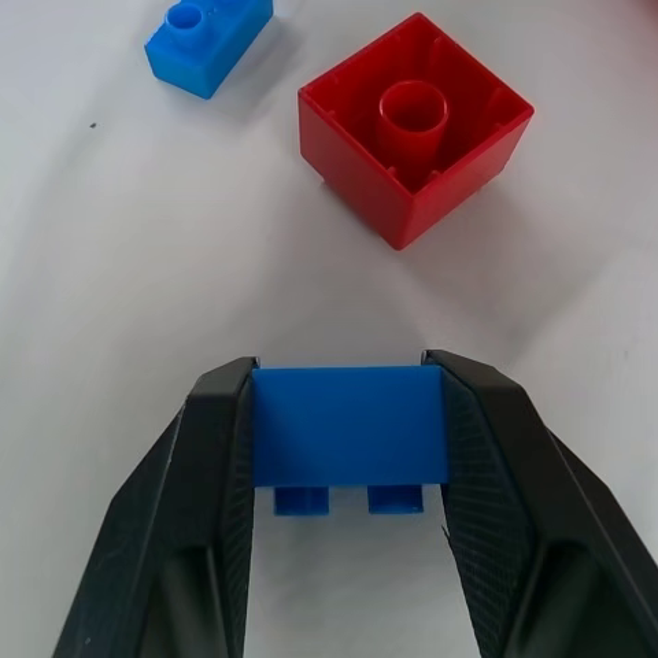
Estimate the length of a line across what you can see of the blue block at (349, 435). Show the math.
Real size ≈ 1.9 cm
Endpoints: (348, 368), (350, 486)
Apparent size = sqrt((350 - 348)^2 + (486 - 368)^2) = 118 px
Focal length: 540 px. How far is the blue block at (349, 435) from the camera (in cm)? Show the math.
Distance = focal length * real size / apparent size = 540 * 1.9 / 118 = 8.7 cm
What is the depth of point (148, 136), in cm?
12.9
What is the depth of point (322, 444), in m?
0.086
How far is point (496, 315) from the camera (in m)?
0.112
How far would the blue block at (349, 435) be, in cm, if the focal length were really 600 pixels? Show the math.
Distance = focal length * real size / apparent size = 600 * 1.9 / 118 = 9.7 cm
